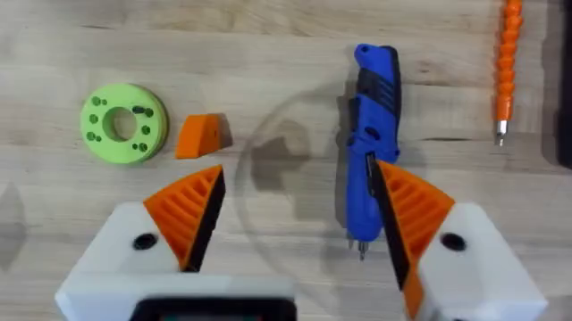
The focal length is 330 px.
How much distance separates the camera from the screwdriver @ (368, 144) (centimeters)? Around 33 centimeters
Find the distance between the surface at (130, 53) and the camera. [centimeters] Around 36 centimeters
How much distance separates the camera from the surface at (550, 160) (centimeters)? Around 37 centimeters
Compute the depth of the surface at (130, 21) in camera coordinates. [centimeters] Around 36 centimeters
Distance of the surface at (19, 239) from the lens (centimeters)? Around 39 centimeters
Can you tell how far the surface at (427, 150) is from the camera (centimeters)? Around 37 centimeters
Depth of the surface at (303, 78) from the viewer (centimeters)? Around 36 centimeters
